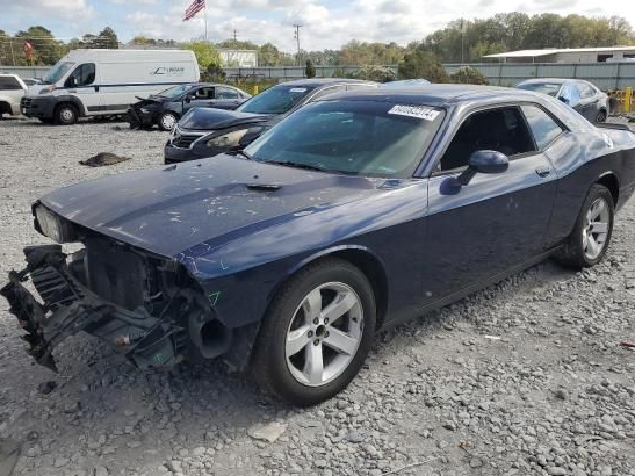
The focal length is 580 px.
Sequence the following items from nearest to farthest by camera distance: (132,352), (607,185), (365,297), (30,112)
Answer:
(132,352) → (365,297) → (607,185) → (30,112)

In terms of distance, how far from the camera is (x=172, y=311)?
2.71 m

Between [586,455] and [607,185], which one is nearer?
[586,455]

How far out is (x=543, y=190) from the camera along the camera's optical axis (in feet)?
13.5

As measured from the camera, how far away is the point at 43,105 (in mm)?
18164

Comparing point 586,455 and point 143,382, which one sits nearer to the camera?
point 586,455

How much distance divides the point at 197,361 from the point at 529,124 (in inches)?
118

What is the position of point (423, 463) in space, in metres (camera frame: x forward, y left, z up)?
(2.64, -0.48, -1.03)

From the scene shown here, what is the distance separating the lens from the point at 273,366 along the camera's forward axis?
2.77 metres

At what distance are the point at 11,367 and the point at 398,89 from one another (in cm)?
311

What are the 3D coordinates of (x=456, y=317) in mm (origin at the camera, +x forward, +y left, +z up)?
(4138, -994, -567)

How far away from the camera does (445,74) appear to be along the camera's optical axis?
31.3 meters

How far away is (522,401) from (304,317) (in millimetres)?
1280

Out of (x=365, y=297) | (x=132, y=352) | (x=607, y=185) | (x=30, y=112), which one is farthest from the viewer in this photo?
(x=30, y=112)

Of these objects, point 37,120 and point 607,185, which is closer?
point 607,185

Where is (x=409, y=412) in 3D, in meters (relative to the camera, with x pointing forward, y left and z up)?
(3.03, -0.48, -0.91)

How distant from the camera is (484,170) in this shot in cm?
345

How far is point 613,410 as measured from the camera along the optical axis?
3.03m

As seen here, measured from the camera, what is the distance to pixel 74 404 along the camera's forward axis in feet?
9.96

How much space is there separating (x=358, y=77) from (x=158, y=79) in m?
18.3

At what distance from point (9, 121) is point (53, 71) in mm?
2562

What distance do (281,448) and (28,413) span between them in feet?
4.35

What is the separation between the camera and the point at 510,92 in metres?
4.37
